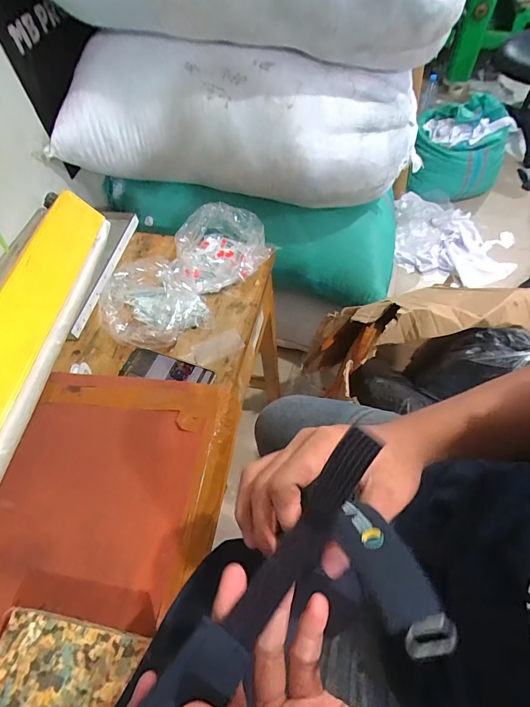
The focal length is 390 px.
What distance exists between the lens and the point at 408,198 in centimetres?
177.3

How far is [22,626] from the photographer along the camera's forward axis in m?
0.355

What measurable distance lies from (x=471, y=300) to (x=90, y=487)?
1015mm

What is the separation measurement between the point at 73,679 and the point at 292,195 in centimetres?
101.3

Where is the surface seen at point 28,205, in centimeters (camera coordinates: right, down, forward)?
(-56.6, -35.4, 92.5)

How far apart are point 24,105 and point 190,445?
0.916 meters

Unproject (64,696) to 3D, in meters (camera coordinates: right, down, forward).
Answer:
(-0.168, 0.288, 0.324)

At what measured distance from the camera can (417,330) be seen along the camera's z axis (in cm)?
97.7

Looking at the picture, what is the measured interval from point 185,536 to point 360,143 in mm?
880

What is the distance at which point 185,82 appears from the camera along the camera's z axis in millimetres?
884

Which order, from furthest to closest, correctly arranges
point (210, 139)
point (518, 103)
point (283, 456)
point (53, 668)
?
point (518, 103) > point (210, 139) > point (53, 668) > point (283, 456)

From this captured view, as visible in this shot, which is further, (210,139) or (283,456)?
(210,139)

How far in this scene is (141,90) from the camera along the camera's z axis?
35.38 inches

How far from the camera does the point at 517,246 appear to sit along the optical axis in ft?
5.541

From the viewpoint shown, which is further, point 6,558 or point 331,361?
point 331,361

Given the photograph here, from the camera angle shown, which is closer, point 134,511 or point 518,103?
point 134,511

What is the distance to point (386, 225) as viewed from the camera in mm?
1126

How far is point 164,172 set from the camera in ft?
3.360

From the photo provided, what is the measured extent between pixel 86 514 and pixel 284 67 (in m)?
0.979

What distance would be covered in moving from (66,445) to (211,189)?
0.841 meters

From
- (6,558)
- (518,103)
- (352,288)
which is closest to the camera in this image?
(6,558)

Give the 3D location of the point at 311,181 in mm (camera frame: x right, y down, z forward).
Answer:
(108, -404, 908)

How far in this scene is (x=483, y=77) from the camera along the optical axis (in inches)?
80.16
